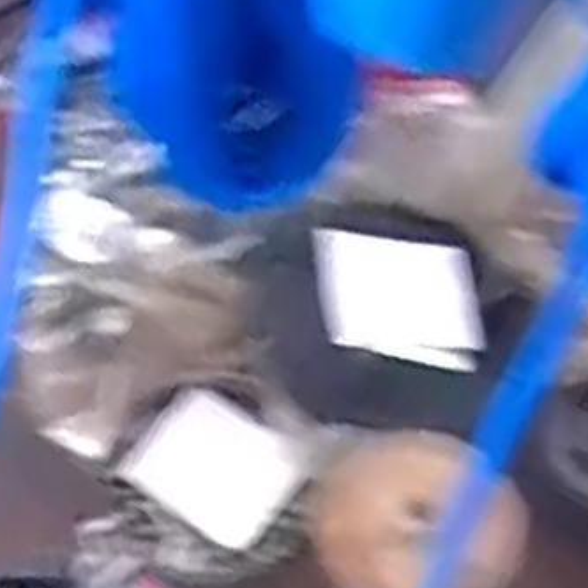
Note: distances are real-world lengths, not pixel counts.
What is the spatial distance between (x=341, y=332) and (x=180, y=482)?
0.107 metres

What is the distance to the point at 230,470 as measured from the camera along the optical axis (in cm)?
62.9

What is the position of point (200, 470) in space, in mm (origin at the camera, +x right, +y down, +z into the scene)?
(-45, 85, 631)

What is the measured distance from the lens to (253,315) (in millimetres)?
648

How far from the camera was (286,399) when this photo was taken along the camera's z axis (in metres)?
0.635

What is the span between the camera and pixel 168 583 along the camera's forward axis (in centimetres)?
61.3

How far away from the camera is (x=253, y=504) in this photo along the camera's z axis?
2.041ft

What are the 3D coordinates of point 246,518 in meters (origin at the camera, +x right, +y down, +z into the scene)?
(-0.022, 0.106, 0.621)

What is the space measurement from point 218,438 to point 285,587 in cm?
7.9

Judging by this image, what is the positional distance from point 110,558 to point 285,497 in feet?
0.292

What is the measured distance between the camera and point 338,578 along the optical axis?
0.602 m

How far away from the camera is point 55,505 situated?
24.79 inches

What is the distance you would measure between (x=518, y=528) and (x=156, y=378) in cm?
18.6

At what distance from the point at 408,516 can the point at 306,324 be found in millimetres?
107

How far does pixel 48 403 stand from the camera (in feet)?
2.088

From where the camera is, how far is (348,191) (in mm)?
673

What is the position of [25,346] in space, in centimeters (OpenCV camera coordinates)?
(-13.1, 2.5, 63.8)
